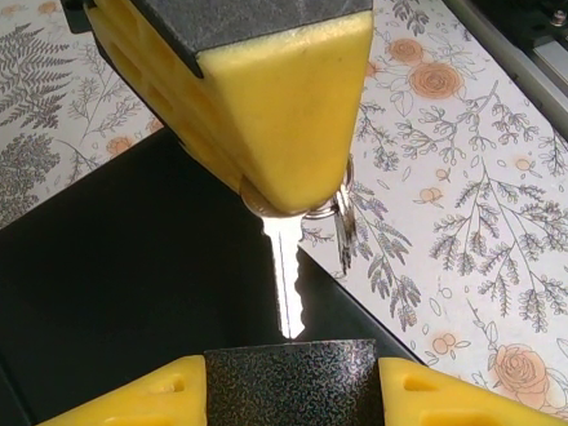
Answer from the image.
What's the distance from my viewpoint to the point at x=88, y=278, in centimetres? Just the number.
12.1
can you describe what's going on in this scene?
a yellow and black gripper is holding a bunch of keys, with one key pointing down. below it is a flat black surface, next to a pale covering printed with orange flowers and leafy sprigs. part of a dark object with a metallic edge shows in the top right corner.
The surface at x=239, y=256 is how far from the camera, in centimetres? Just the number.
12.2
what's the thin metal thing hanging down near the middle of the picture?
it's a silver key with a notched edge.
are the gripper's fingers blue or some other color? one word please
yellow
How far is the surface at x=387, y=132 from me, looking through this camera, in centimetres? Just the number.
36.4
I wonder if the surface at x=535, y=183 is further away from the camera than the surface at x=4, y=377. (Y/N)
Y.
